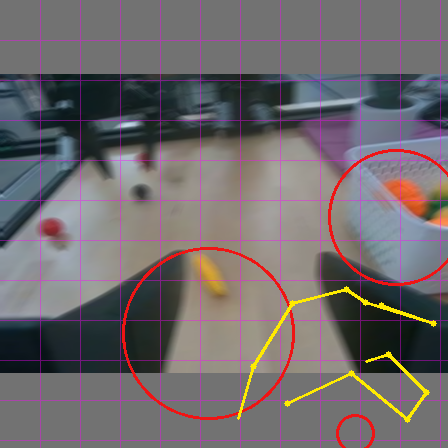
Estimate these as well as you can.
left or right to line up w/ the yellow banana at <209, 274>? Left.
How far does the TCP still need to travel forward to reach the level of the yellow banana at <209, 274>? ~5.5 in.
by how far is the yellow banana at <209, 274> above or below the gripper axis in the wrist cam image Down: 3.5 in.
